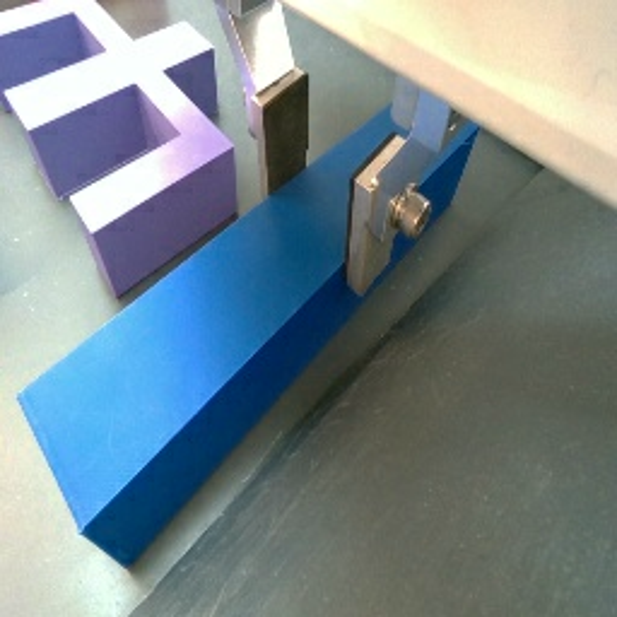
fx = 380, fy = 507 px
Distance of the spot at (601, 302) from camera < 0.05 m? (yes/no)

no

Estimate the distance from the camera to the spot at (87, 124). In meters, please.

0.182 m

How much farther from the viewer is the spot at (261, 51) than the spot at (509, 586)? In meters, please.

0.066 m

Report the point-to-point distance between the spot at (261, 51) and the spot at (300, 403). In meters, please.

0.098 m

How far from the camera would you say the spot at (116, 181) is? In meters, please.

0.155 m

